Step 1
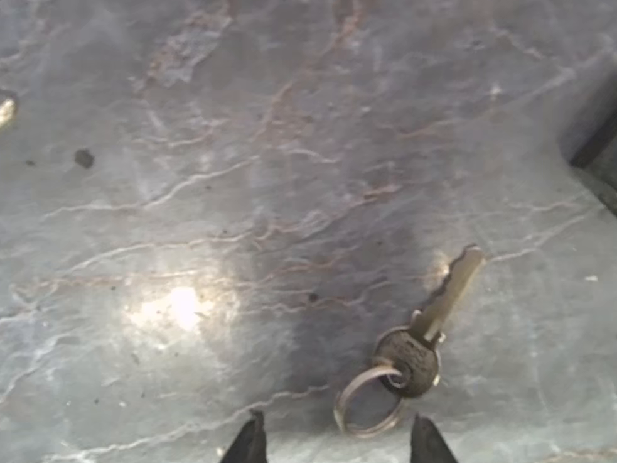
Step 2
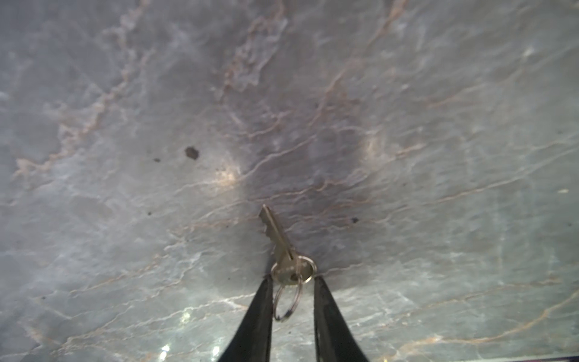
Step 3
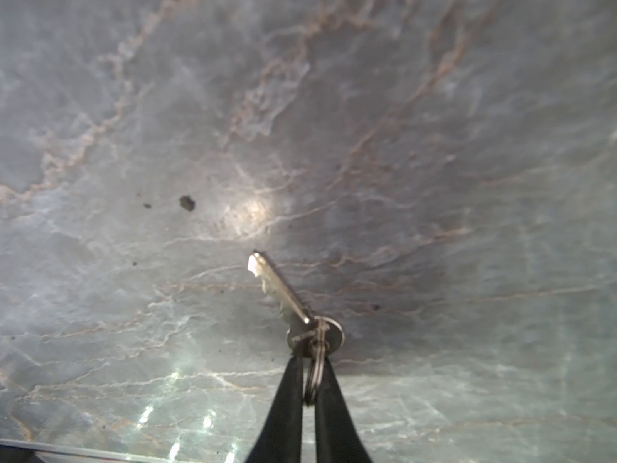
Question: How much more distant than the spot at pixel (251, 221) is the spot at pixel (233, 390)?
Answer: 1.8 in

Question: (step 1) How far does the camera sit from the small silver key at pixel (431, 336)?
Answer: 4.2 in

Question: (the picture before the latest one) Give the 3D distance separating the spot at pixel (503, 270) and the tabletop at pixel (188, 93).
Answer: 5.4 in

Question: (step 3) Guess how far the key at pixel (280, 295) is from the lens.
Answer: 3.2 in

